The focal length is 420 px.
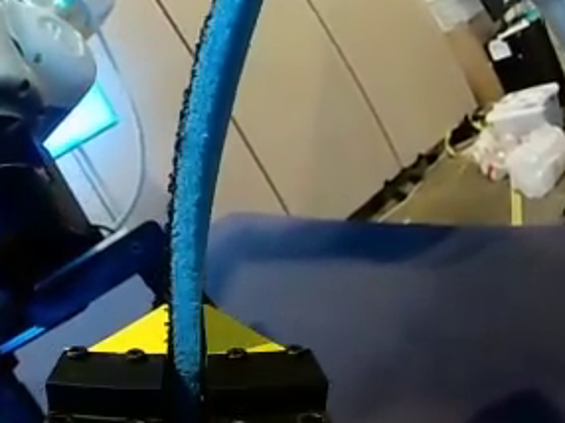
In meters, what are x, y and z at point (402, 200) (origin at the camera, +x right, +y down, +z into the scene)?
(0.732, -0.048, 2.482)

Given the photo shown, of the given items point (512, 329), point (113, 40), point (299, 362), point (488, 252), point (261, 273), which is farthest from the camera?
point (113, 40)

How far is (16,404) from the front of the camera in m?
0.16

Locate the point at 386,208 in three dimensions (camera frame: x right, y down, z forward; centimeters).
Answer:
(63.5, -0.5, 250.1)

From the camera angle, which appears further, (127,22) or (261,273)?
(127,22)

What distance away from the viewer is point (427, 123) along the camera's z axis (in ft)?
8.70

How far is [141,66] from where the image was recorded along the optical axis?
1944mm

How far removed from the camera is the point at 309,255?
0.55 meters

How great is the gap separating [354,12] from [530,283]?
247.3 cm

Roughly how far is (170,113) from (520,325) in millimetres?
2018

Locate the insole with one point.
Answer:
(220, 60)

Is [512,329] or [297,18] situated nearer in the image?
[512,329]

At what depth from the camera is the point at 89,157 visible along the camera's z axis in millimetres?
1931

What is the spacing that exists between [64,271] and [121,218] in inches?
78.86

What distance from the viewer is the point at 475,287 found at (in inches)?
12.23

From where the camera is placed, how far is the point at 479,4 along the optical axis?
2230 mm

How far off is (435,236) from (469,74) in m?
2.69

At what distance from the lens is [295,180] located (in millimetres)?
2335
